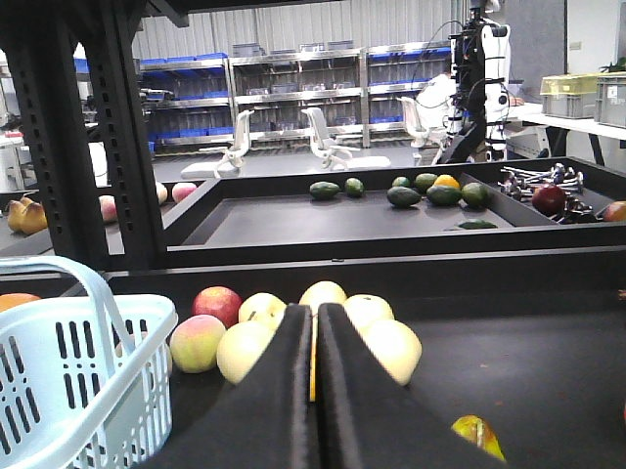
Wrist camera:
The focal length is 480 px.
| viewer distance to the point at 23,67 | 79.4 centimeters. |
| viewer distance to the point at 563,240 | 89.5 centimeters. |
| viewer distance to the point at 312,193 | 151.9 centimeters. |
